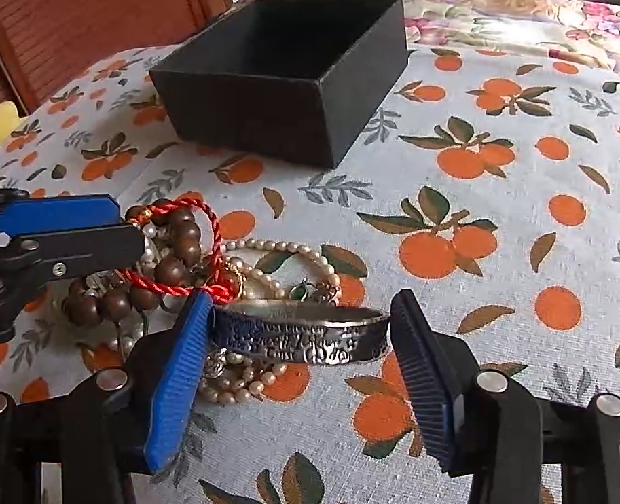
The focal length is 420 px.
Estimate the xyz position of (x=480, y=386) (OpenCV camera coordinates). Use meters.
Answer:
(0.033, 0.027, 0.075)

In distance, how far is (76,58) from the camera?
86.4cm

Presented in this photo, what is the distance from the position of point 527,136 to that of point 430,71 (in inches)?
3.85

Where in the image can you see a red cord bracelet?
[180, 254]

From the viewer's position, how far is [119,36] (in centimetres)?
96.6

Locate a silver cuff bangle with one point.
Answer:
[304,332]

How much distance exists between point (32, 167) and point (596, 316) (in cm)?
41.0

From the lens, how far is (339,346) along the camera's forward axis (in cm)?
10.2

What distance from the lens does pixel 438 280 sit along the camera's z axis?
0.172 m

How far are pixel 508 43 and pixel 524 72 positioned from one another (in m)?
0.758

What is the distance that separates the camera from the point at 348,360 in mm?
106

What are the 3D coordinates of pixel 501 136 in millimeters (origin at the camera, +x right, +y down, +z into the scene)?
(112, -64, 220)

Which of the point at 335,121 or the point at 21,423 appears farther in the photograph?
the point at 335,121

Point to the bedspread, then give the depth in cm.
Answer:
(542,280), 16.0 cm

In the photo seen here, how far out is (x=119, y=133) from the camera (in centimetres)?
30.4

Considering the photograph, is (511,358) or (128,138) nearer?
(511,358)

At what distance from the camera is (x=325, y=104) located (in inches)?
7.56

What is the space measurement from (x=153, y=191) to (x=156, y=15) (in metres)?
1.119

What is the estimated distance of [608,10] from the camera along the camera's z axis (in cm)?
86.7

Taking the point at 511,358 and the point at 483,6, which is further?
the point at 483,6
